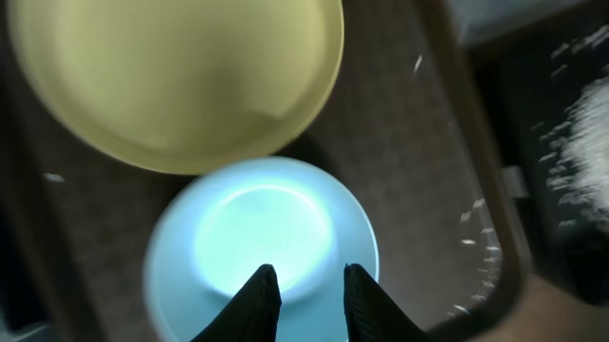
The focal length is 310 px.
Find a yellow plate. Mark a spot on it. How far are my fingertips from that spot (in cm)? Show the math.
Where the fingertips would meet: pixel (303, 280), depth ≈ 9.5 cm
Yellow plate: pixel (186, 82), depth ≈ 20.1 cm
Forward = object depth - fingertip depth = 20.1 - 9.5 = 10.6 cm
Right of the fingertips ≈ -7.7 cm
Down from the fingertips ≈ -9.2 cm
Distance = √(forward² + right² + down²) = √(10.6² + (-7.7)² + (-9.2)²) = 16.0 cm
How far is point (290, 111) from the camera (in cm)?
20.2
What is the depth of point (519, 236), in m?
0.223
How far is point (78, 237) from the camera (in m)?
0.189
